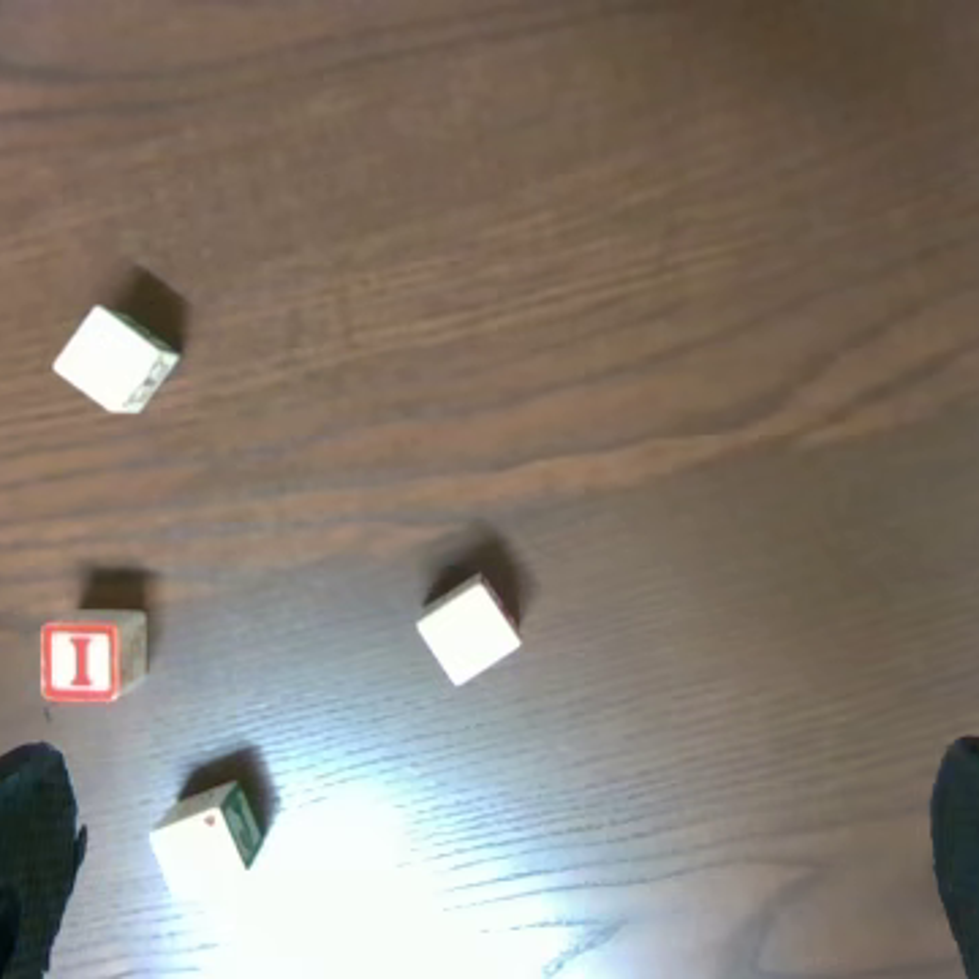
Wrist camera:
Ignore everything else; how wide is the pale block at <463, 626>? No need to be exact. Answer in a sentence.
My estimate is 3 centimeters.
